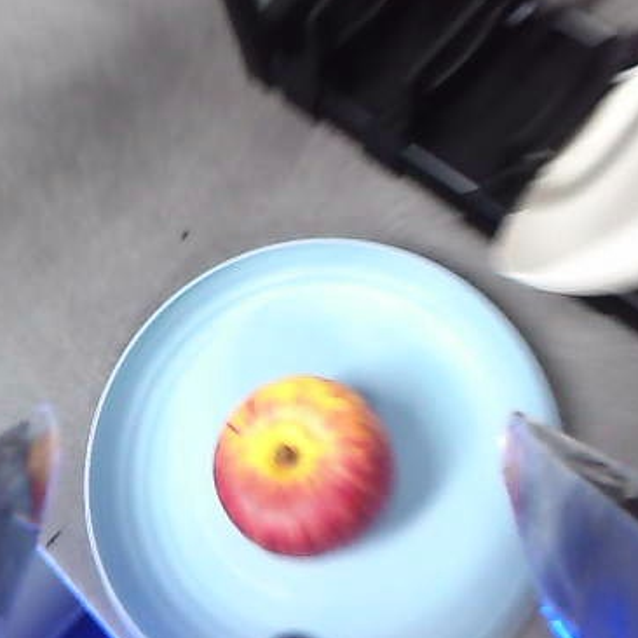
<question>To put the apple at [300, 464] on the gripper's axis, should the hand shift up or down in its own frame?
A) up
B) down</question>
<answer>B) down</answer>
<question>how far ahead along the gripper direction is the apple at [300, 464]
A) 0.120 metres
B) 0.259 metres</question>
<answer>A) 0.120 metres</answer>
